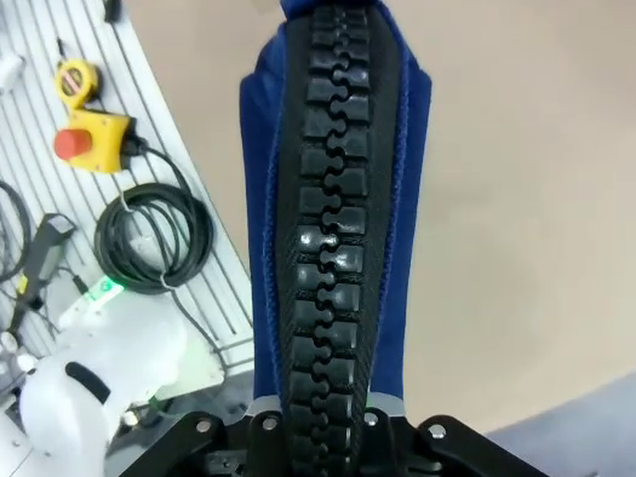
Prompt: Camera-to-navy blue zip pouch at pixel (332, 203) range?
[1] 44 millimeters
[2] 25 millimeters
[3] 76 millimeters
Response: 3

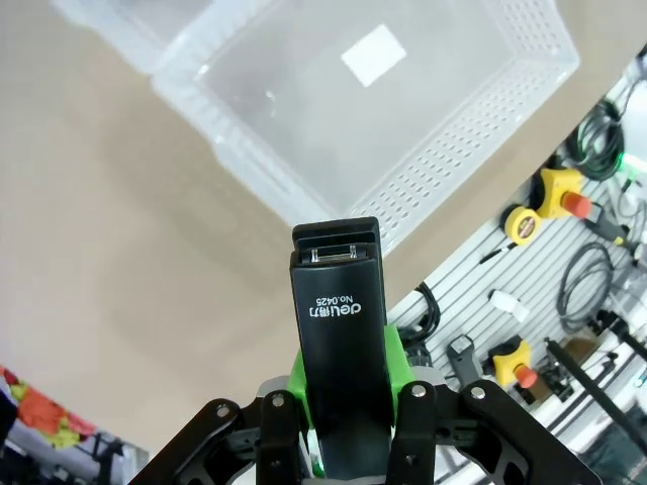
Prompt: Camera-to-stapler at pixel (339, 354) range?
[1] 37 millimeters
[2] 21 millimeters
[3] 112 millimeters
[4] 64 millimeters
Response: 3

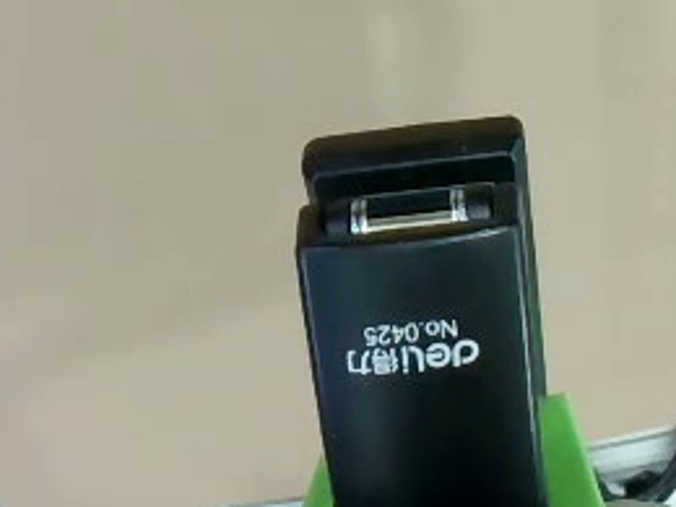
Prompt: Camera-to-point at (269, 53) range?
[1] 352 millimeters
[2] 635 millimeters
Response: 1

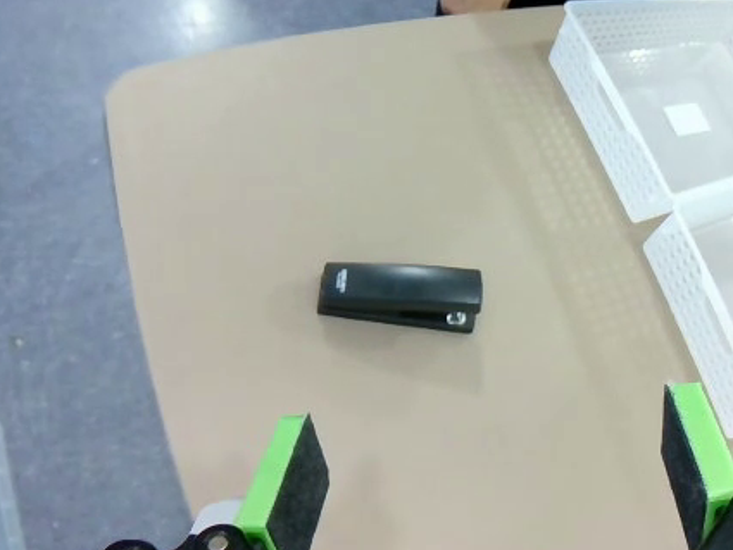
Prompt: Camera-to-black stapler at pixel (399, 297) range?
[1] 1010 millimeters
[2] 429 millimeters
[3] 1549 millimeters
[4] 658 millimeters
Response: 2

